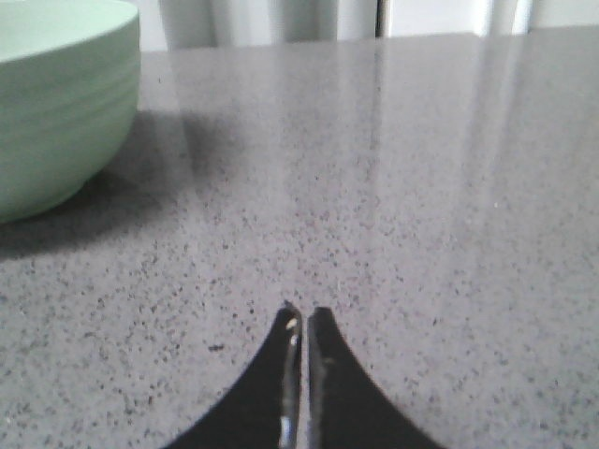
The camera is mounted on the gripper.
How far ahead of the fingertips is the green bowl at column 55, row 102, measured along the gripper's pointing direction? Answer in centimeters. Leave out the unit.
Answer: 11.8
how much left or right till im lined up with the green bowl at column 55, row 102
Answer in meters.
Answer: left by 0.112
